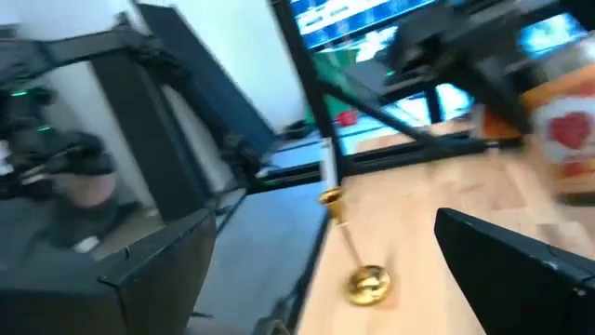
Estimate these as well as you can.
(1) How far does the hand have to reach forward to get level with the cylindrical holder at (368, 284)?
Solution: 24.0 cm
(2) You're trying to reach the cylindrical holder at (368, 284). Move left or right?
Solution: right
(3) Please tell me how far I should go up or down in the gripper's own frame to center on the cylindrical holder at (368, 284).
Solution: 24.5 cm down
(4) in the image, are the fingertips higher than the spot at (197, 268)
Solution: yes
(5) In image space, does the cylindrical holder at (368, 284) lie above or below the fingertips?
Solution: below
